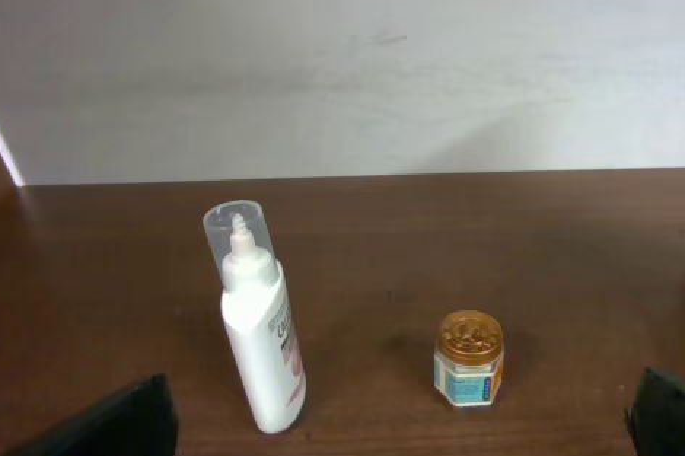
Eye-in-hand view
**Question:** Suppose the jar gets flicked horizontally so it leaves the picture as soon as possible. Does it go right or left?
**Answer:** right

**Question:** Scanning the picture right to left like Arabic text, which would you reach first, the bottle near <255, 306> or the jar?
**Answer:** the jar

